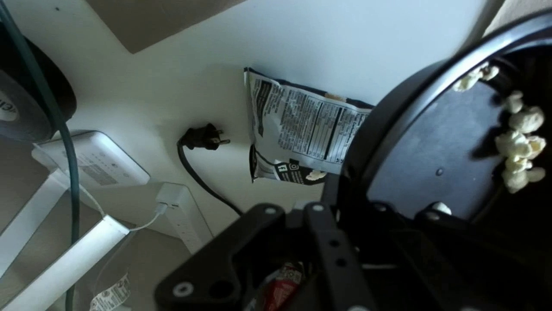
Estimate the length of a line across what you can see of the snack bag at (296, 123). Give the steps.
Physical size ≈ 9.7 cm
Opposite edges: (280, 180), (307, 90)
Size in the image = sqrt((307 - 280)^2 + (180 - 90)^2) = 94 px
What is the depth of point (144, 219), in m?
0.670
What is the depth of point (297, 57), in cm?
27.6
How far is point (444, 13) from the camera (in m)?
0.220
